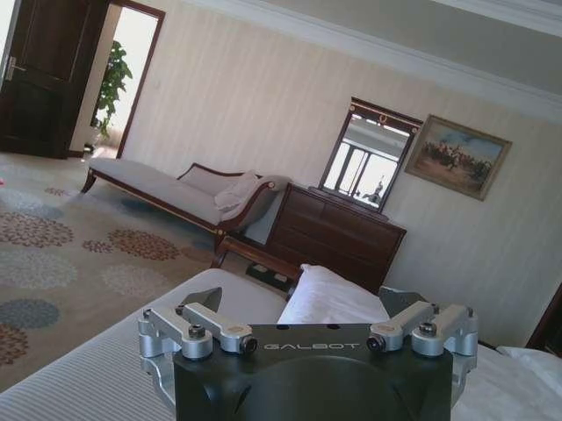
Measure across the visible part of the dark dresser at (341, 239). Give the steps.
Actual size ≈ 113.3 cm
Edges: (277, 215), (392, 259)
Apparent size = sqrt((392 - 277)^2 + (259 - 215)^2) = 123 px
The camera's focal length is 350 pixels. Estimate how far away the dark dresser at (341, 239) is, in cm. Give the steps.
Distance from the camera = focal length * actual size / apparent size = 350 * 113.3 / 123 = 322.4 cm
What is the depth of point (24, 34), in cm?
347.9
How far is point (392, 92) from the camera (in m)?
3.47
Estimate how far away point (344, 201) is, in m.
3.45
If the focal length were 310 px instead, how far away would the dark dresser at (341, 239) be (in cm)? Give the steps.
Distance from the camera = focal length * actual size / apparent size = 310 * 113.3 / 123 = 285.6 cm
